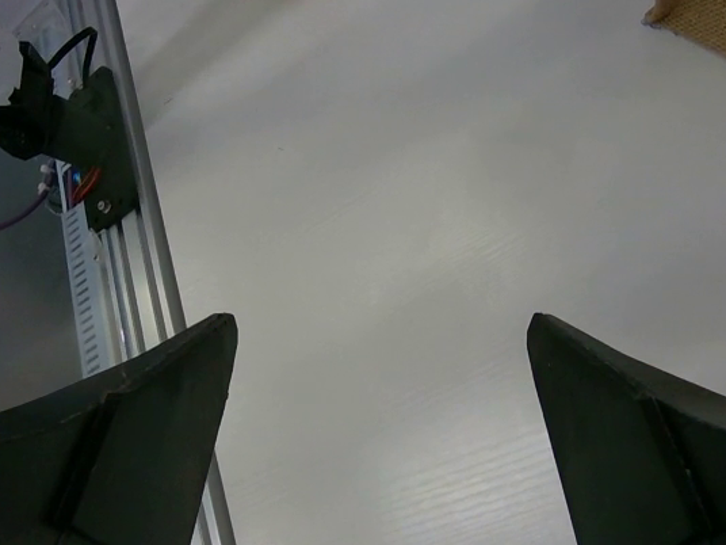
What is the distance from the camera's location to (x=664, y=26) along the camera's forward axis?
1.070 feet

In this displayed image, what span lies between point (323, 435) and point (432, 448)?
87 mm

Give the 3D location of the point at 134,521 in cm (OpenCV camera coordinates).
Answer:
(-3.9, 4.3, 9.3)

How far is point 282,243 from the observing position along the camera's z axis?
45.2 cm

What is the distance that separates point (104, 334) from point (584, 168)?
18.50 inches

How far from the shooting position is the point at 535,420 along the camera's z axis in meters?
0.326

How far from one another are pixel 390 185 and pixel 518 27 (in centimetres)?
14.9

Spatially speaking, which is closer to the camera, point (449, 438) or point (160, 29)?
point (449, 438)

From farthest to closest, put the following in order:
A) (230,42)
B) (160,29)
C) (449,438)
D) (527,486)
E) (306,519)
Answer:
(160,29), (230,42), (306,519), (449,438), (527,486)

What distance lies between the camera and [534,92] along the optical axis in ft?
1.199

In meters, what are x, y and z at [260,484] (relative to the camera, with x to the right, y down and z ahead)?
(-0.079, 0.164, 0.418)

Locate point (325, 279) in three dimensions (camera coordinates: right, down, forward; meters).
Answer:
(-0.029, 0.006, 0.423)

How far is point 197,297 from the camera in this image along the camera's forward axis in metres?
0.490

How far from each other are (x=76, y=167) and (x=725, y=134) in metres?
0.613

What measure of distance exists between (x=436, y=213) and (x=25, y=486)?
0.341 m

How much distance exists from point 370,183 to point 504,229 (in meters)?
0.117

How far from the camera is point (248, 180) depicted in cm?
48.5

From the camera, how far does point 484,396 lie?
345 mm

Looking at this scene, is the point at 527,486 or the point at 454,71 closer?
the point at 527,486

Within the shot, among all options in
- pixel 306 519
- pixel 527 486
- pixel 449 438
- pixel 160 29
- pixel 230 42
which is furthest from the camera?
pixel 160 29

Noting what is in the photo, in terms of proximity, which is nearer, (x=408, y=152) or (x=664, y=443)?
(x=664, y=443)

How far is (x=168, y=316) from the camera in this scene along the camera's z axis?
503 millimetres

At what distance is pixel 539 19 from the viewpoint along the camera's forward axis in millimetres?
373
